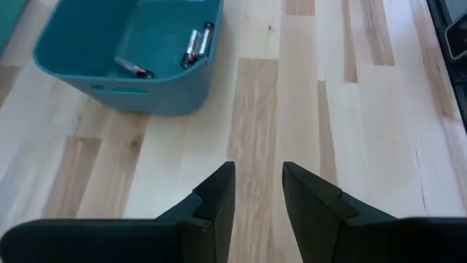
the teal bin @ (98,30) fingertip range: 25.3 cm.
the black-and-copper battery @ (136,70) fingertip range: 21.3 cm.
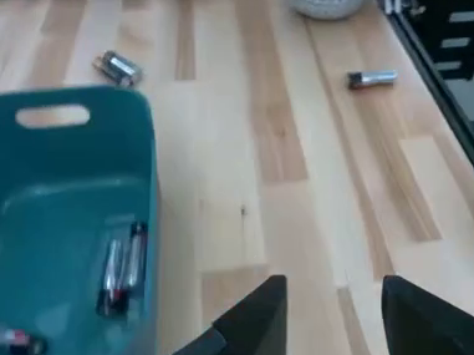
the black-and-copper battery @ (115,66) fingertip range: 39.2 cm.
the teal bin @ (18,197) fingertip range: 30.2 cm.
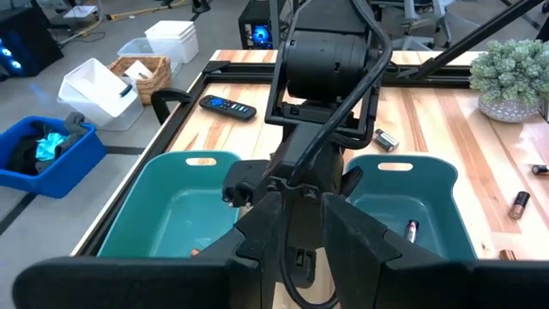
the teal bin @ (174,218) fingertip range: 37.1 cm.
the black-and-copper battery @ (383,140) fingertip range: 44.1 cm.
